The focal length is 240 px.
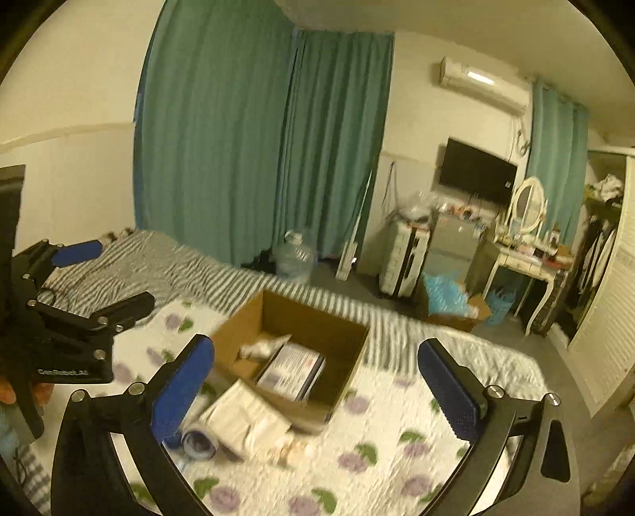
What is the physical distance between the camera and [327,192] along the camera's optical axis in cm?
224.0

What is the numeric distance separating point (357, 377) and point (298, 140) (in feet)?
7.15

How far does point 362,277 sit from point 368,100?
1659mm

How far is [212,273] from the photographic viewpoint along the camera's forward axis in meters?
0.69

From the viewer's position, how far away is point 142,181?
2.679 ft

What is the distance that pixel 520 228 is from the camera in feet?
5.39

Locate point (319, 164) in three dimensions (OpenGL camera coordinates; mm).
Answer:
(25, 957, -2148)

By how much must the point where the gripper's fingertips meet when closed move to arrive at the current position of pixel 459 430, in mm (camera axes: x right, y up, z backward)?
(50, -22, 67)

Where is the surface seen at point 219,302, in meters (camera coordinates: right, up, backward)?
(-0.246, -0.091, -0.585)

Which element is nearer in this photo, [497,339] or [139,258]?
[139,258]

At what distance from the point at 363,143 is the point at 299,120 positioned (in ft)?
2.12

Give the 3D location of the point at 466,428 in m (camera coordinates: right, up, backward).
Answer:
(0.051, -0.055, -0.058)

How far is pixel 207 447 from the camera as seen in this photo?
0.761 feet

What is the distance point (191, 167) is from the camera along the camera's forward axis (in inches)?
45.97

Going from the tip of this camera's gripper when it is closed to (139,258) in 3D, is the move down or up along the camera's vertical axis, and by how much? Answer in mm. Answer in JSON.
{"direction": "up", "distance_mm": 63}

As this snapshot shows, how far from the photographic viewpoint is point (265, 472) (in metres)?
0.26

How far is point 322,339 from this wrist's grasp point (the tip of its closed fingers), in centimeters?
35.2

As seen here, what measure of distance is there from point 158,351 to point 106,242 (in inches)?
24.46

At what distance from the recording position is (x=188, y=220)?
1.29 m

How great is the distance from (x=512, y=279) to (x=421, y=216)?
47.84 inches

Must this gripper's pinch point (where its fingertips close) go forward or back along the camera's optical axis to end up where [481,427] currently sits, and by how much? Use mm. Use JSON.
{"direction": "back", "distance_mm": 79}

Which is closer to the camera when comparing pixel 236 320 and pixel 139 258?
pixel 236 320

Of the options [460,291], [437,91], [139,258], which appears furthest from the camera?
[437,91]

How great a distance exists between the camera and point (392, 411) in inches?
14.93

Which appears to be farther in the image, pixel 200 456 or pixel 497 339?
pixel 497 339

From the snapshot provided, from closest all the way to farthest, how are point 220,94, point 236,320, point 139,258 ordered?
point 236,320 → point 139,258 → point 220,94

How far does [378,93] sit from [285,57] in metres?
0.91
